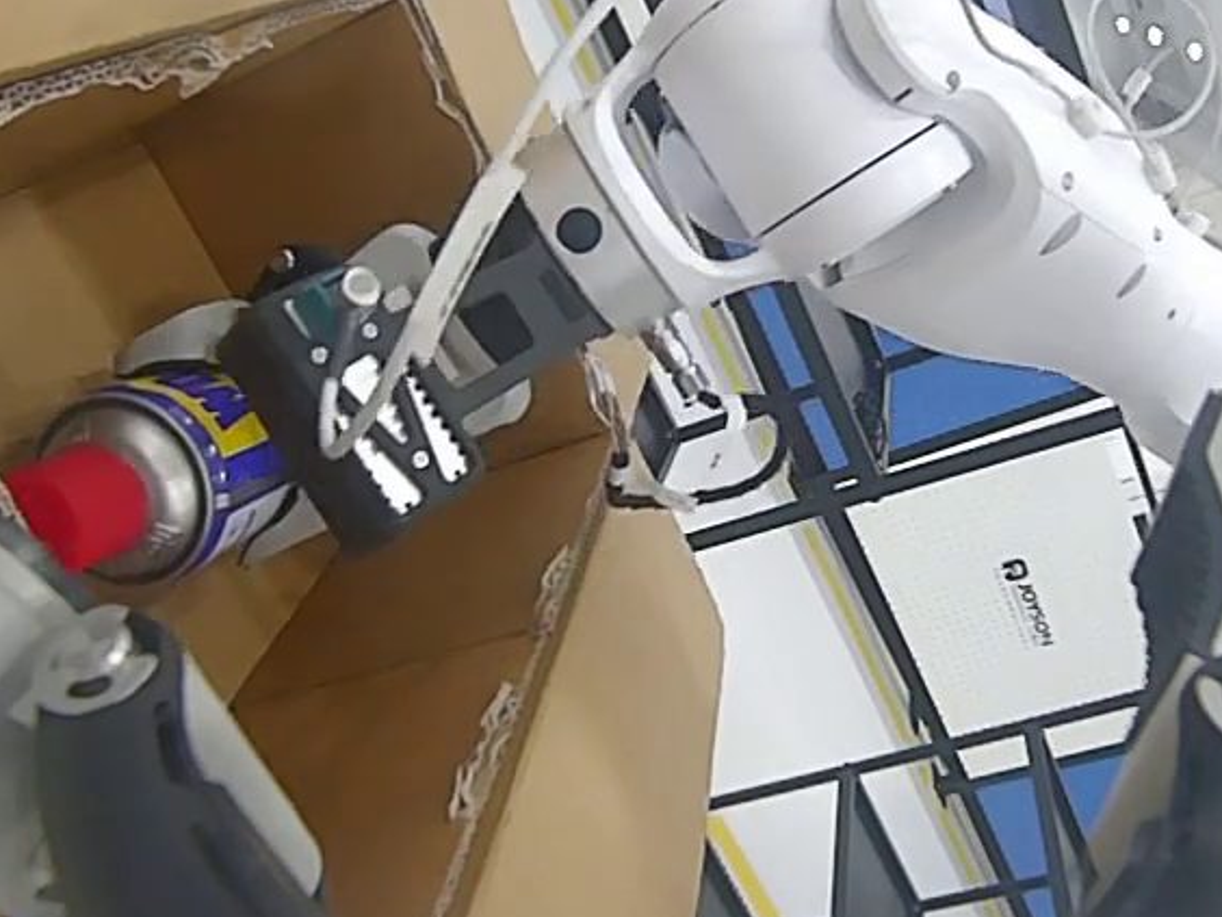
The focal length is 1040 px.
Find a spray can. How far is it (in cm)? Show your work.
Location: (157, 473)
Edge pixels: (89, 393), (207, 562)
Span in the image = sqrt((207 - 89)**2 + (562 - 393)**2) = 206 px
Real span ~ 6.1 cm
Distance from the camera = focal length * real span / span in the image = 1040 * 6.1 / 206 = 30.8 cm
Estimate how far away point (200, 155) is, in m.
0.467
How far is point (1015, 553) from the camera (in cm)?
333.5
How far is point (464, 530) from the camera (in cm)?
46.9
